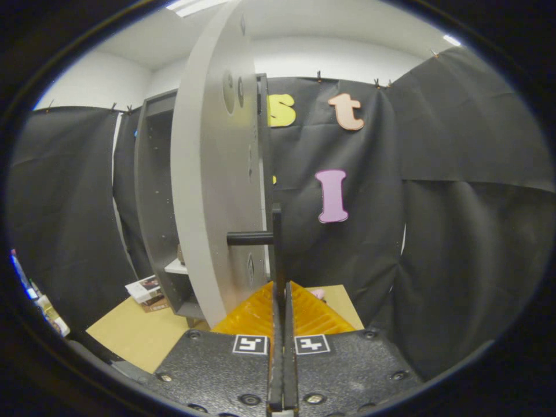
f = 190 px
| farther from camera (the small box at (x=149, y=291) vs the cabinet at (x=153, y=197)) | The small box |
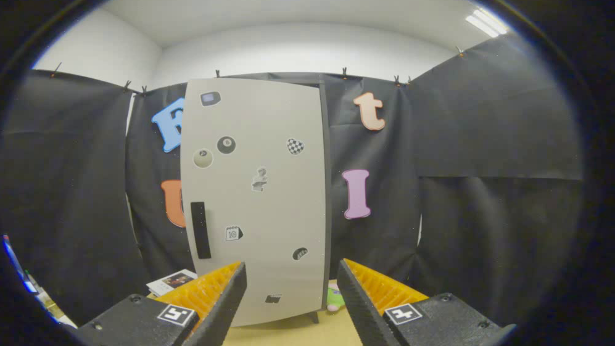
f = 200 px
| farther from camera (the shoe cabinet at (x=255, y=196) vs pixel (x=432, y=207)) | Pixel (x=432, y=207) |
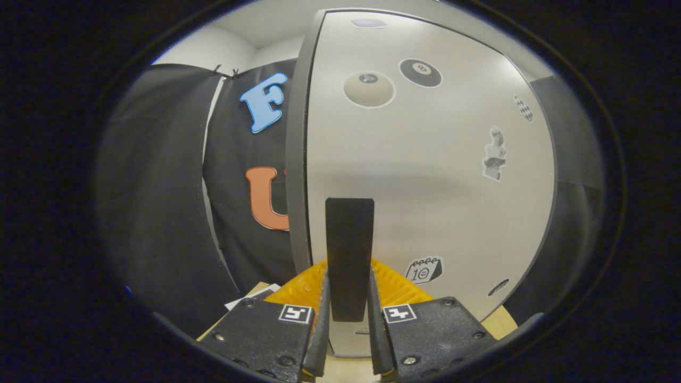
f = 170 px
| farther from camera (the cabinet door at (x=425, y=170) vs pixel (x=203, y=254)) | Pixel (x=203, y=254) |
